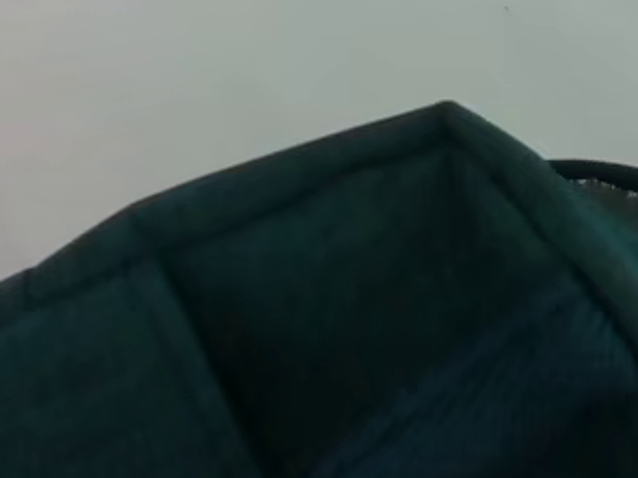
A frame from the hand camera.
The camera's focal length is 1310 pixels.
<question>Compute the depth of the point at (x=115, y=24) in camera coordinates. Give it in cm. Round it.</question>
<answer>It's roughly 50 cm from the lens.</answer>
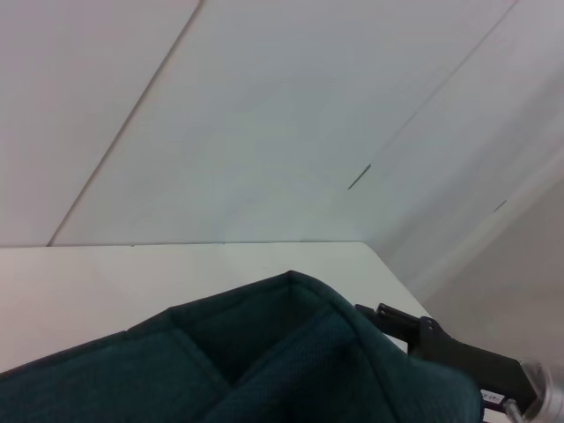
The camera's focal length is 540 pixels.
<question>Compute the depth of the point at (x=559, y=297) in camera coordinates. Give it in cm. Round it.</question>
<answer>It's roughly 161 cm from the lens.</answer>
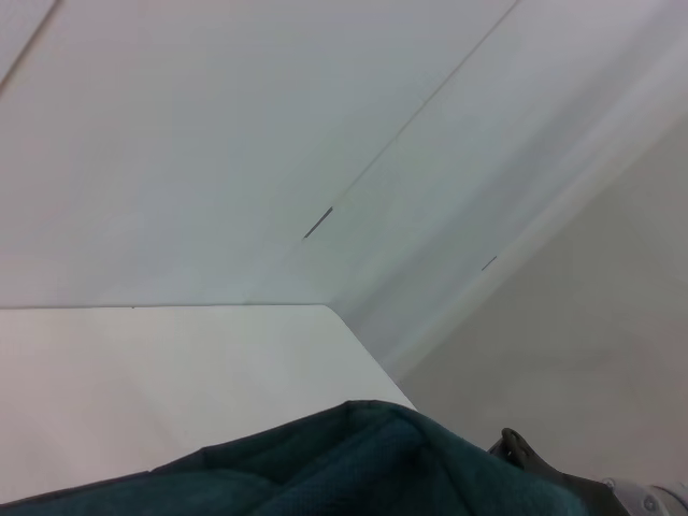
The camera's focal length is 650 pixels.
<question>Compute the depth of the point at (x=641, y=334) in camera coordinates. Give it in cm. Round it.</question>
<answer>It's roughly 162 cm from the lens.</answer>
